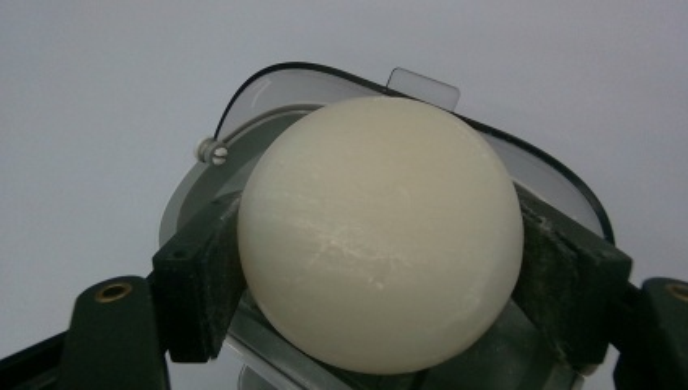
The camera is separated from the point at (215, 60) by 0.205 m.
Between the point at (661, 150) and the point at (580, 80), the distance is 0.042 m.
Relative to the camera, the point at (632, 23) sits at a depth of 0.156 m.
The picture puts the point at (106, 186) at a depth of 0.192 m.
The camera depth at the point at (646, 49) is 0.151 m.
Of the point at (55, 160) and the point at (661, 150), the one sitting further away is the point at (55, 160).
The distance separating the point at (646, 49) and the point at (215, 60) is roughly 0.213 m.
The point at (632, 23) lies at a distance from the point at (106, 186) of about 0.270 m.
